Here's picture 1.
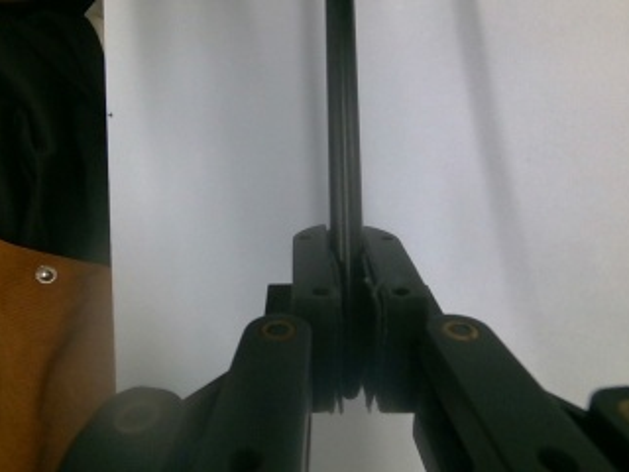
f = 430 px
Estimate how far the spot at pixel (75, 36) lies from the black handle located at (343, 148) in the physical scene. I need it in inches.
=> 12.9
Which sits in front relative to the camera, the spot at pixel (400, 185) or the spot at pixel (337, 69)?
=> spot at pixel (337, 69)
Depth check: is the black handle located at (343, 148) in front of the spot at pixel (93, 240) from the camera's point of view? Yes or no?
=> yes
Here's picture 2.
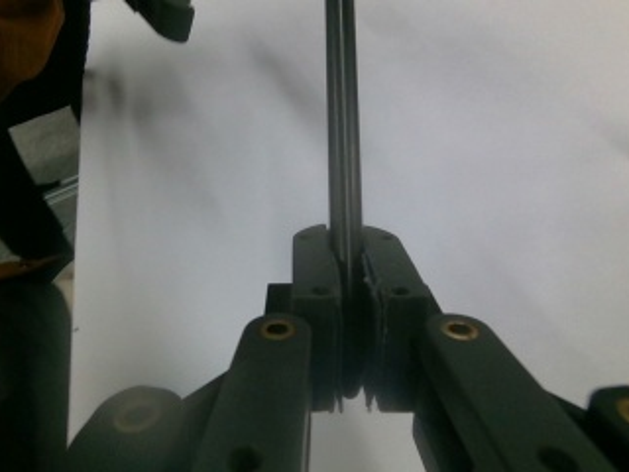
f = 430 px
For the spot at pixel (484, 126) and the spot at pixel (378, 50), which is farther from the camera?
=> spot at pixel (378, 50)
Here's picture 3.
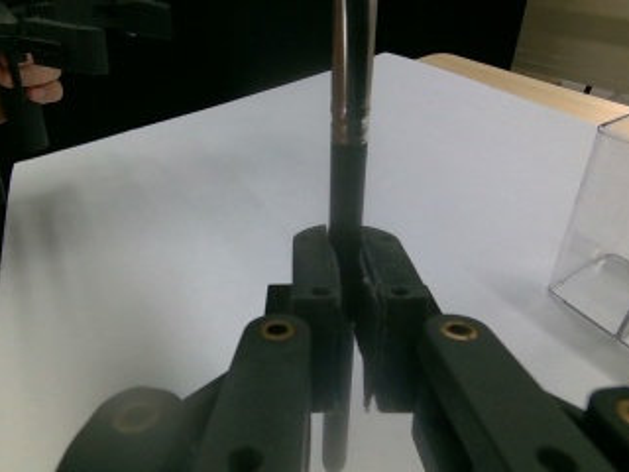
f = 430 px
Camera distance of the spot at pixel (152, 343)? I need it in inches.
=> 9.8
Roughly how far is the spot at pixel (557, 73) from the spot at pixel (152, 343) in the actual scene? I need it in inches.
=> 65.0
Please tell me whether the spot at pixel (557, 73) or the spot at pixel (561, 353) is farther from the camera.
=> spot at pixel (557, 73)
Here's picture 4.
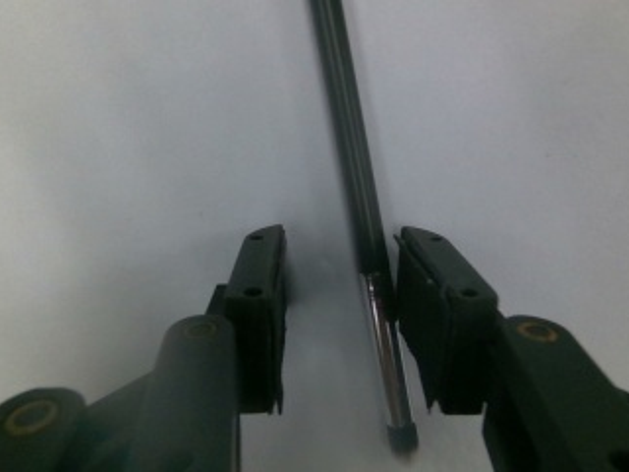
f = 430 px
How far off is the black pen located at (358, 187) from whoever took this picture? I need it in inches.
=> 4.0
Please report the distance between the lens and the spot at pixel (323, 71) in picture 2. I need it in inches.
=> 11.5
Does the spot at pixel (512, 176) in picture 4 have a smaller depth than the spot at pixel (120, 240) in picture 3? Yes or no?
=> yes
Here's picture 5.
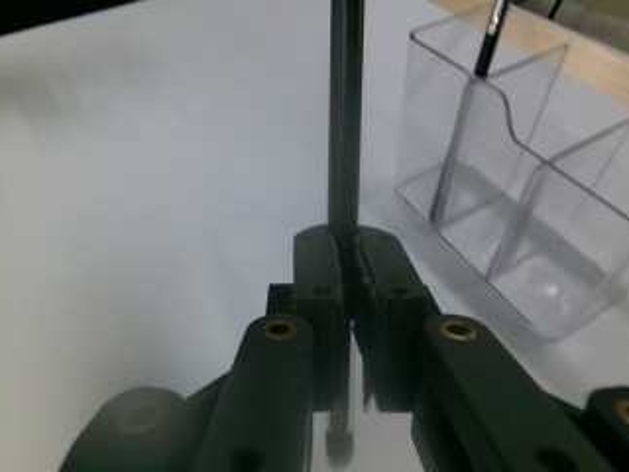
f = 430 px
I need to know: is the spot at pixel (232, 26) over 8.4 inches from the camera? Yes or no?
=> yes
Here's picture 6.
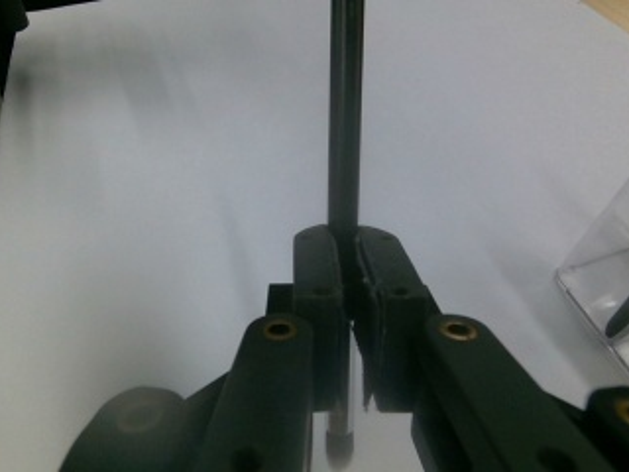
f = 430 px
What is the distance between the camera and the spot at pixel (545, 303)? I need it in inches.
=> 8.5
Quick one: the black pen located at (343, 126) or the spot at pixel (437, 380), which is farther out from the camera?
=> black pen located at (343, 126)
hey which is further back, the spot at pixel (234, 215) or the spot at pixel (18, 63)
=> spot at pixel (18, 63)
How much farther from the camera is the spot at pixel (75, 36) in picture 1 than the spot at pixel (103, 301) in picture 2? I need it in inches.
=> 4.5
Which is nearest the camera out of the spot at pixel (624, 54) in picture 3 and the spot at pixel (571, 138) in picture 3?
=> spot at pixel (571, 138) in picture 3
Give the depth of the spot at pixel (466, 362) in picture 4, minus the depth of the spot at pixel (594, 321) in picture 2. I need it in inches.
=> -3.7
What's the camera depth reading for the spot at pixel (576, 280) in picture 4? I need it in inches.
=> 4.4
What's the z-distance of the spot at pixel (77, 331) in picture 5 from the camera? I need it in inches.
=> 8.7
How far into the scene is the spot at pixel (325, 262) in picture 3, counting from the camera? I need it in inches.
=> 3.5
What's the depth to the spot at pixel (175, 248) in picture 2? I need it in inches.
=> 8.7
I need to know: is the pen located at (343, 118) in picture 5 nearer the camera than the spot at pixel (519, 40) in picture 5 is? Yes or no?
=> yes
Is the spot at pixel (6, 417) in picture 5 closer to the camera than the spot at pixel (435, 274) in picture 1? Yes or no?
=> no
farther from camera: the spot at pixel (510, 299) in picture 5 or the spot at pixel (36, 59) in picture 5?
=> spot at pixel (36, 59) in picture 5
